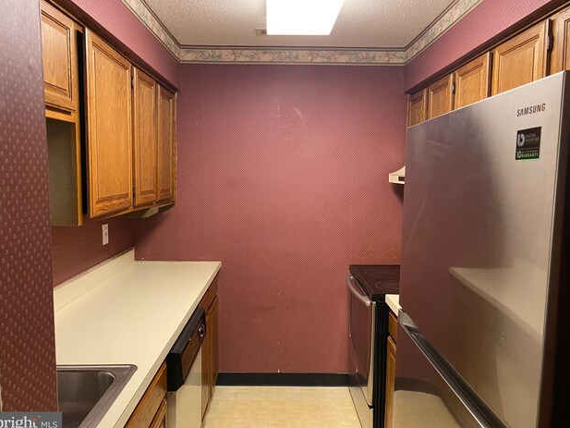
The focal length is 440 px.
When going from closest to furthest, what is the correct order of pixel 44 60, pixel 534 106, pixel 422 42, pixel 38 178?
pixel 38 178 → pixel 534 106 → pixel 44 60 → pixel 422 42

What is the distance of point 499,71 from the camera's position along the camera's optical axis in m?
1.82

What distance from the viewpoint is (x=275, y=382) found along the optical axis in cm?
323

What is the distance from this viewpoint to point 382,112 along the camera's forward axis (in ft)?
10.1

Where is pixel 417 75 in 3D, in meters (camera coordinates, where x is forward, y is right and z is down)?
(2.78, 0.83, -0.87)

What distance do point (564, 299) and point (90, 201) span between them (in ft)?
4.93

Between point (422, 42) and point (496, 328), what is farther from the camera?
point (422, 42)

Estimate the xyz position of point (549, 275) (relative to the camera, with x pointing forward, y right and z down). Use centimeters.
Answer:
(73, 43, 10)

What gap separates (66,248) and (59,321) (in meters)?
0.36

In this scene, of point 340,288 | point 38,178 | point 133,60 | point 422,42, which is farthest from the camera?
point 340,288

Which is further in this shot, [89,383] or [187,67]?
[187,67]

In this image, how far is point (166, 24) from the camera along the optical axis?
2.53 meters

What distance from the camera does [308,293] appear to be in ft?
10.5

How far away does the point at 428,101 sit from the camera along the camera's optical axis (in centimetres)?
266

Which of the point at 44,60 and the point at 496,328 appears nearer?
the point at 496,328

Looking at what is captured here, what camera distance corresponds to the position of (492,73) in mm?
1878

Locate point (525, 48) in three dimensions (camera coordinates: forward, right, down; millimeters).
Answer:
(1615, 877, -604)

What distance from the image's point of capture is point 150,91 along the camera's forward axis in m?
2.45

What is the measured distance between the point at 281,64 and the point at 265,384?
89.4 inches

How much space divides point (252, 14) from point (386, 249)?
179cm

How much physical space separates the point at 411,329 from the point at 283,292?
180 centimetres

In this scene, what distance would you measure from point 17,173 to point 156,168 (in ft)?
6.90

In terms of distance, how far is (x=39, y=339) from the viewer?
0.59m
